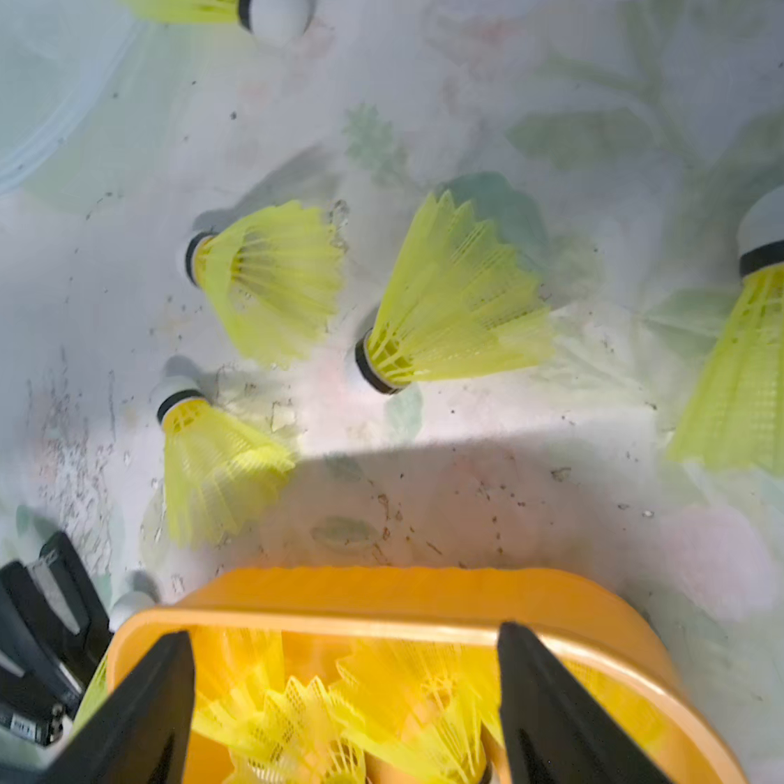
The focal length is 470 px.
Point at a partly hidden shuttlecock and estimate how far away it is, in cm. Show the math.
Pixel: (267, 273)
Opposite edges: (246, 216), (302, 357)
Apparent size = √((302 - 246)² + (357 - 216)²) = 152 px
Real size ≈ 6.7 cm
Depth = focal length · real size / apparent size = 470 · 6.7 / 152 = 20.7 cm
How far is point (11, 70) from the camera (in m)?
0.296
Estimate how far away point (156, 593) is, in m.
0.300
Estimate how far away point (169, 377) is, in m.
0.272
